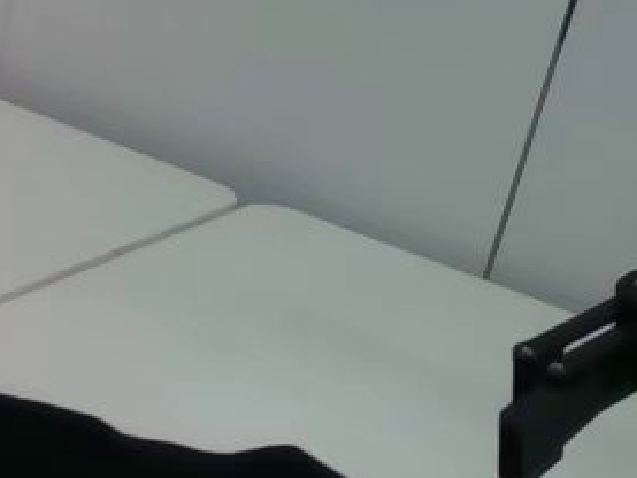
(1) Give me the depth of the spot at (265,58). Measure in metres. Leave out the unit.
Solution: 0.93
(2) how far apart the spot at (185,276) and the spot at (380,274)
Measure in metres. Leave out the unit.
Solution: 0.14
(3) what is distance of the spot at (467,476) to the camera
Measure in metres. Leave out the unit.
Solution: 0.62
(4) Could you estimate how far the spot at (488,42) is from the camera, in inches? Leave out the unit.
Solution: 35
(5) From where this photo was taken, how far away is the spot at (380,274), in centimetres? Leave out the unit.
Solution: 85
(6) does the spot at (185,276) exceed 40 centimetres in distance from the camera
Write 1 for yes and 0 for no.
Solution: 1
